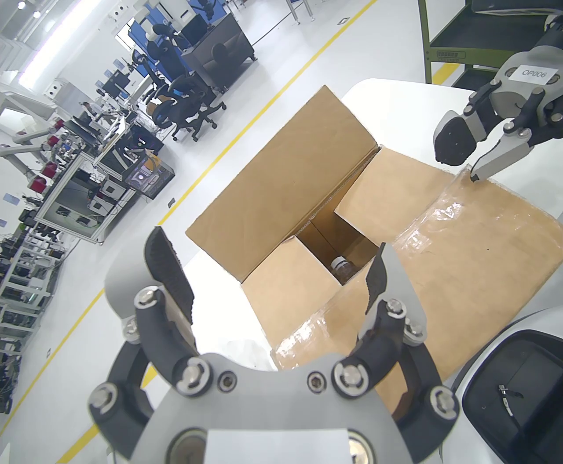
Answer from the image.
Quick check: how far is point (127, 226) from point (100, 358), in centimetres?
169 centimetres
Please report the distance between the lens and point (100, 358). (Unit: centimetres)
187 centimetres
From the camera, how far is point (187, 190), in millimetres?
2372 millimetres
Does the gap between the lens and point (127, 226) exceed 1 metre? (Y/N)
Y
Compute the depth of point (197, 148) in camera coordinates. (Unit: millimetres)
2723 millimetres
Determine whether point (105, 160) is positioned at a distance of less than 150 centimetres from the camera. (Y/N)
N
